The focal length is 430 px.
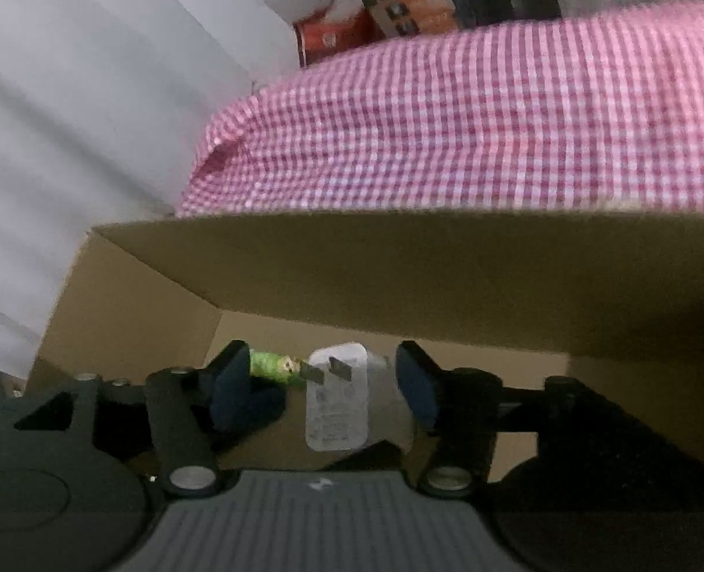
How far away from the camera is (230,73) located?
121.6 centimetres

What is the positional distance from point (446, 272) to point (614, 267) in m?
0.051

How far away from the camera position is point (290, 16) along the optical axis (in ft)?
3.644

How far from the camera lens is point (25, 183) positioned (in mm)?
811

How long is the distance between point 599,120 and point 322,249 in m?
0.164

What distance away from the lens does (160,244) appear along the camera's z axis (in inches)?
7.53

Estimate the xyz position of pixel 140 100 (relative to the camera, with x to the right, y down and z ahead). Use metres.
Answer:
(-0.568, -0.495, 1.000)

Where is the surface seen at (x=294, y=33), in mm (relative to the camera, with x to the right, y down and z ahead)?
(-162, -741, 1121)

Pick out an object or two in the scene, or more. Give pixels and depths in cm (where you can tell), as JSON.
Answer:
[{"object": "green tube", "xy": [271, 365]}, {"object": "open cardboard box", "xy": [431, 272], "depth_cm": 13.5}, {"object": "white plug charger", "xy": [338, 399]}, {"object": "pink checked cloth", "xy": [490, 114], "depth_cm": 22.2}]

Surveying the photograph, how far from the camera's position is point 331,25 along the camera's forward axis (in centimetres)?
104.4

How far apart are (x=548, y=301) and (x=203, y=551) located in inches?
4.77

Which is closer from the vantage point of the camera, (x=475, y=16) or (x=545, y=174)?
(x=545, y=174)

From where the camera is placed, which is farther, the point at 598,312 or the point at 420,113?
the point at 420,113

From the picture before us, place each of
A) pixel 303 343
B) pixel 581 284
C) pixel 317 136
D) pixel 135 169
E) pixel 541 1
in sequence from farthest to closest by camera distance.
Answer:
pixel 135 169, pixel 541 1, pixel 317 136, pixel 303 343, pixel 581 284

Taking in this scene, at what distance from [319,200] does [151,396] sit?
0.220m

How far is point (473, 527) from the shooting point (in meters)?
0.050

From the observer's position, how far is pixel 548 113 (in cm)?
20.4

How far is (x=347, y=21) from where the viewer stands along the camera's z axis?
101.9cm
